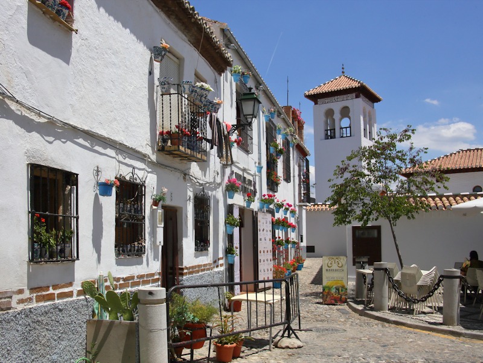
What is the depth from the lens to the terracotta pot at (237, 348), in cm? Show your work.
Edge pixels: (242, 339), (236, 358)
Actual size across the view: about 27.2 cm
Size in the image = sqrt((242 - 236)^2 + (358 - 339)^2) = 20 px
Focal length: about 530 px
Distance = focal length * actual size / size in the image = 530 * 27.2 / 20 = 720.8 cm
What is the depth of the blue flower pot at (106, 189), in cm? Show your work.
Edge pixels: (97, 186), (113, 186)
Actual size across the view: about 21.3 cm
Size in the image = 113 - 97 = 16 px
Distance = focal length * actual size / size in the image = 530 * 21.3 / 16 = 705.6 cm
